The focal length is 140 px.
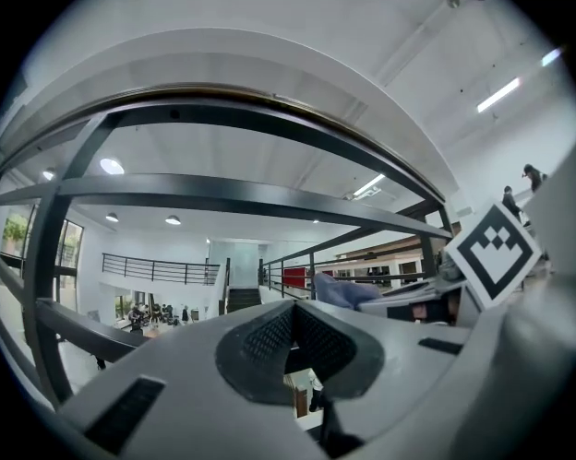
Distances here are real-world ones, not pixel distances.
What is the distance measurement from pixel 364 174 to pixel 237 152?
3798 millimetres

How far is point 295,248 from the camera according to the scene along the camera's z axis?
7.10 m

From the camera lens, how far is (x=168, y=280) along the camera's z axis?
473.5cm

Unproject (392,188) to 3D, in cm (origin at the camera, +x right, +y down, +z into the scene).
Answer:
(364.7, -147.9, 408.7)

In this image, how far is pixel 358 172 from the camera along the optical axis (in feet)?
12.66

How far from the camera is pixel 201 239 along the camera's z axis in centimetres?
612.4

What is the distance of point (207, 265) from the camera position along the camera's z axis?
556.1 centimetres

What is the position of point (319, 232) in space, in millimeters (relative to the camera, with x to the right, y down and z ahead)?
(1757, 153, 7593)

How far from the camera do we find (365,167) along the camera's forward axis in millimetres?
3593

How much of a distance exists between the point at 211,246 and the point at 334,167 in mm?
7179

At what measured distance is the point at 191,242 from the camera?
584.8 cm

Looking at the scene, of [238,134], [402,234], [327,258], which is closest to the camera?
[238,134]

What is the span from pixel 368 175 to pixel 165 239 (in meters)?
8.60

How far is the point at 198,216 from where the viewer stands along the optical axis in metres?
5.82

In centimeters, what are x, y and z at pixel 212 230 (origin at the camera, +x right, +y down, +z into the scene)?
(-345.5, 3.5, 603.6)

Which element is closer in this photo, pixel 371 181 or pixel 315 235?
pixel 371 181

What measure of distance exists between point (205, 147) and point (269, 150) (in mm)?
1721

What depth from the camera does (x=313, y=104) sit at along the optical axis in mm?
2191

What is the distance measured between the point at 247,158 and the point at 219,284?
372.2cm

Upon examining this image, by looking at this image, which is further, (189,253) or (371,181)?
(189,253)

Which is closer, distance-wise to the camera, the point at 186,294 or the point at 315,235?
the point at 186,294

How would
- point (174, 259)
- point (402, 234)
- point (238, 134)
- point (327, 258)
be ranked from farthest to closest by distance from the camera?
point (327, 258) → point (174, 259) → point (402, 234) → point (238, 134)

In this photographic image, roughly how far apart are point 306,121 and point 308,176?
167.52 inches
